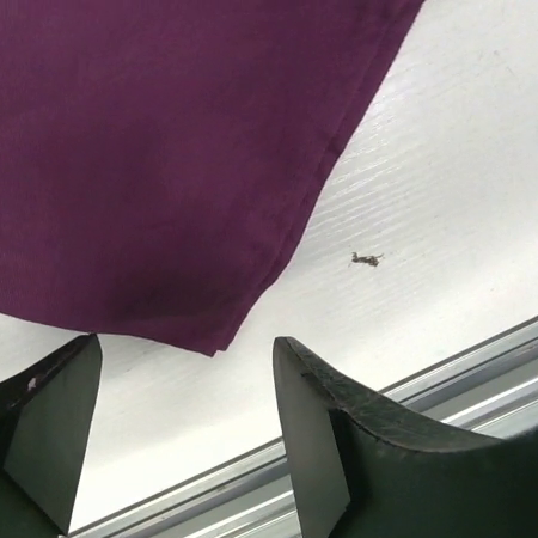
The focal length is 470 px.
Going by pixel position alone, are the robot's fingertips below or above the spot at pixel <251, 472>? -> In the image, the robot's fingertips are above the spot at pixel <251, 472>.
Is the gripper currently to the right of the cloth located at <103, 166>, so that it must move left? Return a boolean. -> true
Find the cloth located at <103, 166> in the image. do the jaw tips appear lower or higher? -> The jaw tips are lower in the image.
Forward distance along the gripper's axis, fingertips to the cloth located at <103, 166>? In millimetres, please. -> Close to 34 millimetres.
